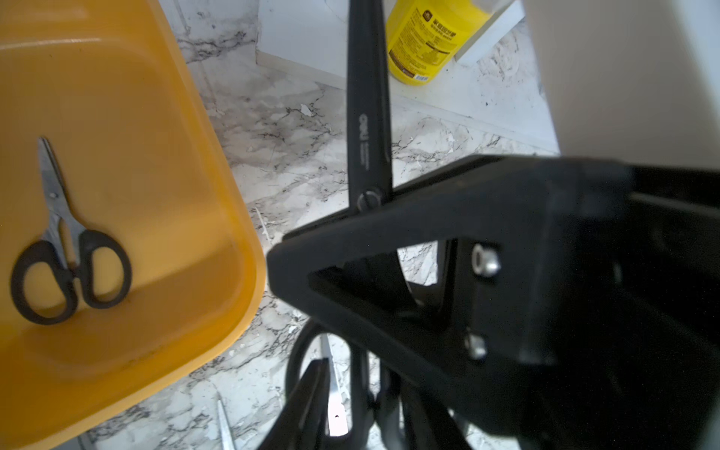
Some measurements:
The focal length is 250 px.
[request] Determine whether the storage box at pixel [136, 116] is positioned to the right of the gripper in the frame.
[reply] no
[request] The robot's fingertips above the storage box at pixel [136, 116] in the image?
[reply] no
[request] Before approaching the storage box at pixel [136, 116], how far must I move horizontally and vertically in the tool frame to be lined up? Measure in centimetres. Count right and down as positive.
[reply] [-17.8, -7.2]
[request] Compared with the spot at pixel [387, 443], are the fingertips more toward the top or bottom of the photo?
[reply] top
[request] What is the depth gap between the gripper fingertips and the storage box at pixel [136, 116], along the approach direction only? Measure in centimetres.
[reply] 15.2
